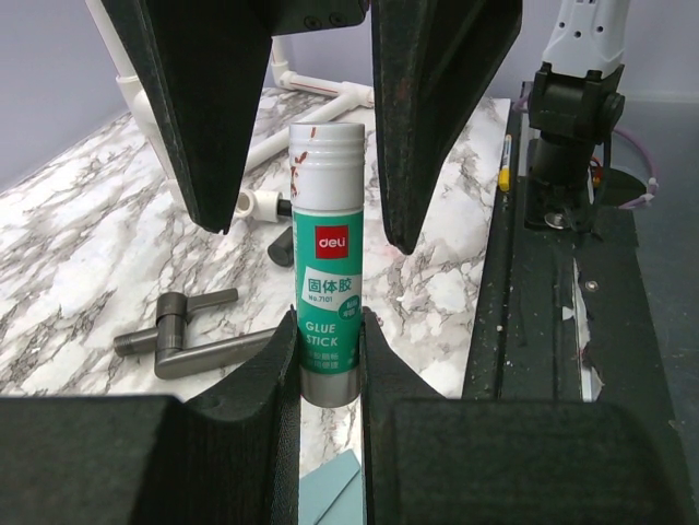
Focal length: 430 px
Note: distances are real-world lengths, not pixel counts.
Query: Please give distance of point <74, 186> from point <283, 170>.
Result: The distance of point <74, 186> from point <283, 170> is about 0.321 m.
Query: Need the farther of point <283, 170> and point <57, 504> from the camera.
Result: In this photo, of point <283, 170> and point <57, 504>, the more distant one is point <283, 170>.
Query: Which has the larger distance to the camera, point <463, 59> or point <4, 224>?
Result: Checking point <463, 59> against point <4, 224>, the farther from the camera turns out to be point <4, 224>.
Query: What depth does the camera see point <74, 186> at?
Result: Looking through the camera, point <74, 186> is about 0.640 m away.
Query: Checking: how far is point <57, 504> from point <511, 88>?
Result: A string stretched from point <57, 504> to point <511, 88> would measure 0.868 m.
Query: what is distance of point <511, 88> to the camera
Result: The camera is separated from point <511, 88> by 0.766 m.
